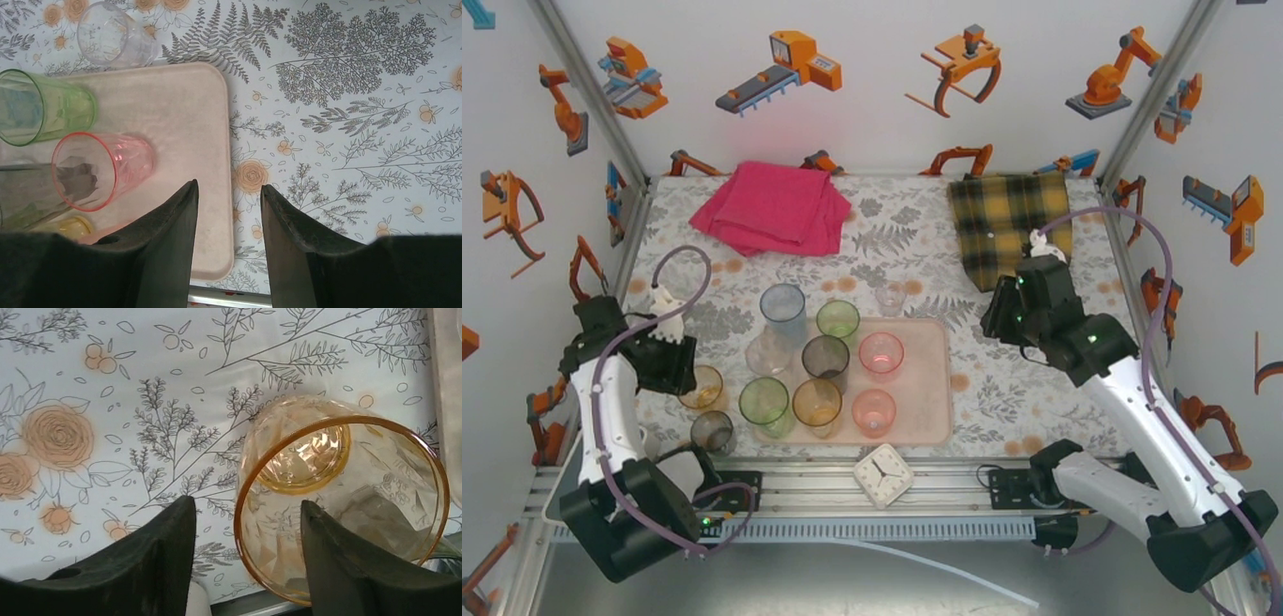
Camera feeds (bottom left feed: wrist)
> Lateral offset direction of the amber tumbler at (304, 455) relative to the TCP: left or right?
Hmm, right.
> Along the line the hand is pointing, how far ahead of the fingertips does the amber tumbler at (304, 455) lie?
Something like 0.060 m.
